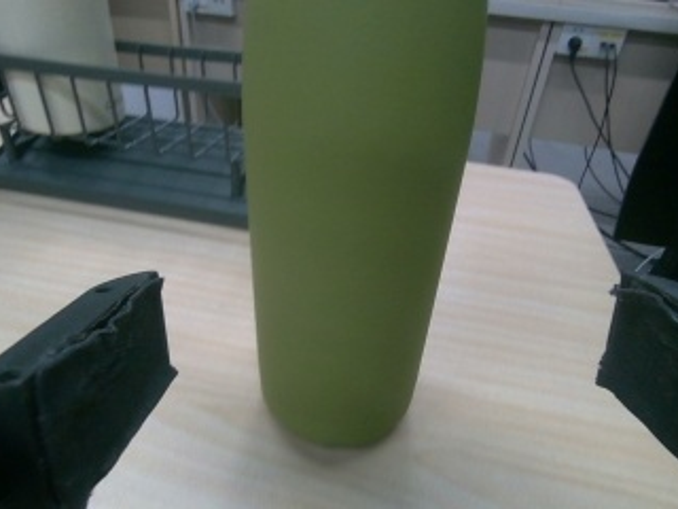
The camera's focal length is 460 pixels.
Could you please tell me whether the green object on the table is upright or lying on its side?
Upright

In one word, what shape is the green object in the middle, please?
Cylindrical

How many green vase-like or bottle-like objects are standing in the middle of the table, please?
Just one

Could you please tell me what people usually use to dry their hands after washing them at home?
A towel

Give me the range from the camera to the green bottle @ (354, 213). Tell me briefly.
130 mm or so.

Report the depth value at pixel (414, 321). Tell me briefly.
Depth: 166 mm.

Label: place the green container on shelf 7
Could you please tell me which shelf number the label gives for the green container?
Shelf 7

